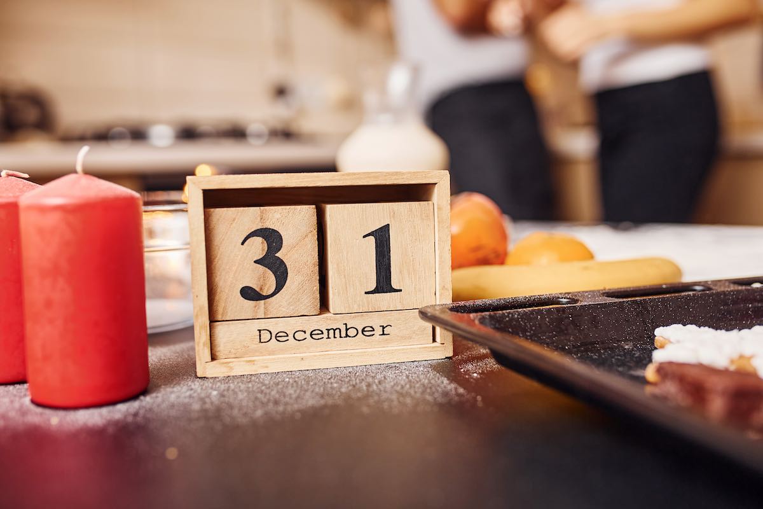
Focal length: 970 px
Question: From this vantage point, how far off is the wooden block with december text at (x=318, y=333)?
a) 18.4 inches
b) 5.8 inches
c) 10.3 inches
Answer: a

Question: Before the grasp: does the wooden block calendar at (x=318, y=269) fit within a 10 inches grip aperture?
a) Yes
b) No
Answer: a

Question: Quick question, how long is the wooden block with december text at (x=318, y=333)?
a) 0.5 inches
b) 1.0 inches
c) 4.2 inches
d) 2.0 inches
Answer: c

